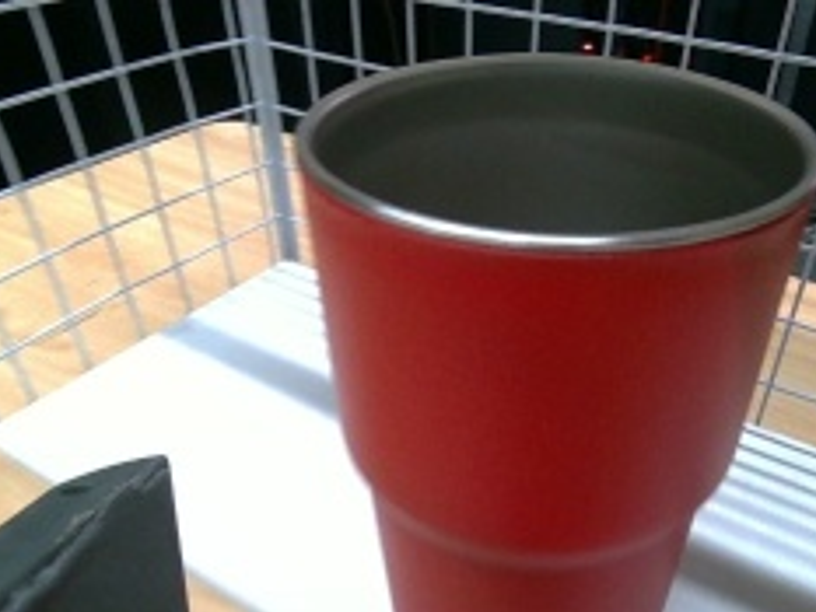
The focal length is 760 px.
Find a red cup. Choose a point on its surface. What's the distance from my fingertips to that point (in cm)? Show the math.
Where the fingertips would meet: at (545, 463), depth: about 11.2 cm
Red cup: at (569, 375), depth: about 10.9 cm
Forward = object depth - fingertip depth = 10.9 - 11.2 = -0.3 cm
Right of the fingertips: about 0.3 cm
Down from the fingertips: about -1.3 cm
Distance = sqrt(forward^2 + right^2 + down^2) = sqrt((-0.3)^2 + 0.3^2 + (-1.3)^2) = 1.4 cm
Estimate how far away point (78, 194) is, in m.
0.459
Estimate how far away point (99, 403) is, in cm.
28.1
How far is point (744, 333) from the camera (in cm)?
11.8
